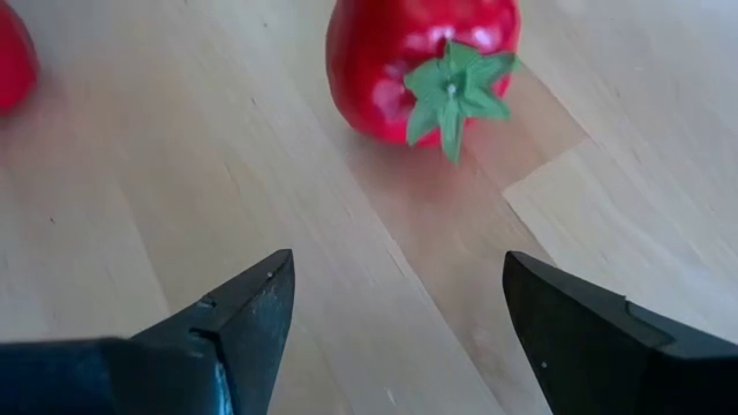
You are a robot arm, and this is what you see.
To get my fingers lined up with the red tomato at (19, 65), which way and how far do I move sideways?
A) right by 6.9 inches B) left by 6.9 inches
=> B) left by 6.9 inches
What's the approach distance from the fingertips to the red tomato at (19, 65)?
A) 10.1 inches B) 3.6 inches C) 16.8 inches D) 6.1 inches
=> B) 3.6 inches
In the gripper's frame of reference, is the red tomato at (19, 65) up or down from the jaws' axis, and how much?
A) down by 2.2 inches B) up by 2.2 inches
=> B) up by 2.2 inches
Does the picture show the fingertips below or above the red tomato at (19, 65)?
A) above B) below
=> B) below
